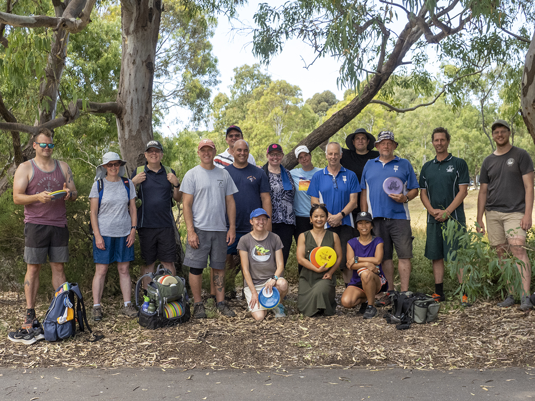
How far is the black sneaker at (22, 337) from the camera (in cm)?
505.9
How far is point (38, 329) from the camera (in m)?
5.129
